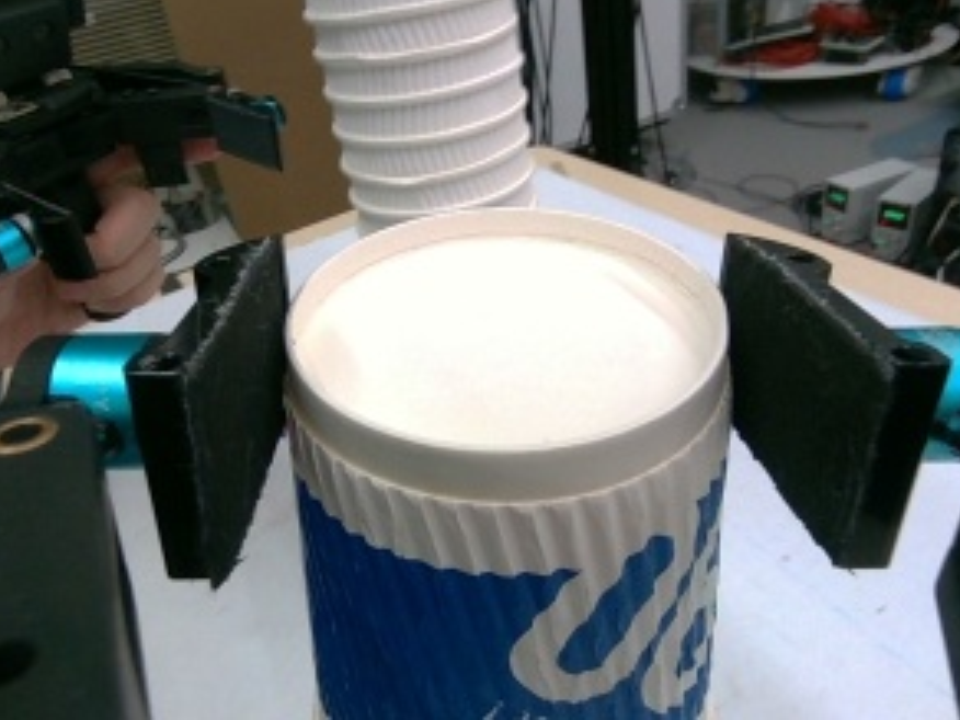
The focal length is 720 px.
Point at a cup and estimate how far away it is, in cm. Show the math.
Position in the image: (507, 333)
Opposite edges: (294, 463), (721, 463)
Apparent size = 721 - 294 = 427 px
True size ≈ 5.3 cm
Depth = focal length × true size / apparent size = 720 × 5.3 / 427 = 8.9 cm
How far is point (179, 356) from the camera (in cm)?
7.2
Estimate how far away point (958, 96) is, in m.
2.497
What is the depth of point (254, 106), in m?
0.281
